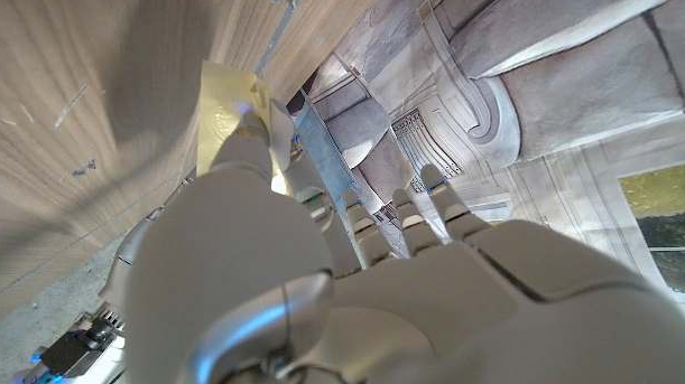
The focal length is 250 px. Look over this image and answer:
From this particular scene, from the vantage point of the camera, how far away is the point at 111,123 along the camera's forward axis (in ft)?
0.66

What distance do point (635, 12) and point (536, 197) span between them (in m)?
0.28

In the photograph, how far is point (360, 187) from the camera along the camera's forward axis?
0.80 m

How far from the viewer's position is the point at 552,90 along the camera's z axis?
1.306 ft

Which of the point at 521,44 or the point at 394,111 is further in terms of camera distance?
the point at 394,111

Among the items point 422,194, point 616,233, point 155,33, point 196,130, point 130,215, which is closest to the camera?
point 155,33

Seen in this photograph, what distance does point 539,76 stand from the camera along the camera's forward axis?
1.293 feet

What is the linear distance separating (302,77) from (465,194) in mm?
461

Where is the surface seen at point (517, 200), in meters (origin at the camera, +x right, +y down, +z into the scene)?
(0.361, 0.017, 0.516)

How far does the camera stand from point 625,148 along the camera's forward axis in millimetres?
378

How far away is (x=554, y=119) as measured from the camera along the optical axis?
421 mm

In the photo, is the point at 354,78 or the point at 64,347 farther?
the point at 354,78

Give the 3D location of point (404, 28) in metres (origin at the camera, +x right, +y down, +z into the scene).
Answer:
(0.115, -0.281, 0.474)

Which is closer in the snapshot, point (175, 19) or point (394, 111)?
point (175, 19)

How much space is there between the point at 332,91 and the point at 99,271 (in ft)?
2.19

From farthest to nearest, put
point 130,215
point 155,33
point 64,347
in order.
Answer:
point 130,215 → point 64,347 → point 155,33

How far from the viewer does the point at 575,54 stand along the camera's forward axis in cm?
35.4

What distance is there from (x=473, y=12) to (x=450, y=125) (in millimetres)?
181

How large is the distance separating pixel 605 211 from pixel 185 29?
618mm

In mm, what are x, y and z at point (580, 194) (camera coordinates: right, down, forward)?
(412, 4, 433)

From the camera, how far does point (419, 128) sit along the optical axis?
557 mm

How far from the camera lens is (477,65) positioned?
0.42 m

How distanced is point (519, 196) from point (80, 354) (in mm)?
659
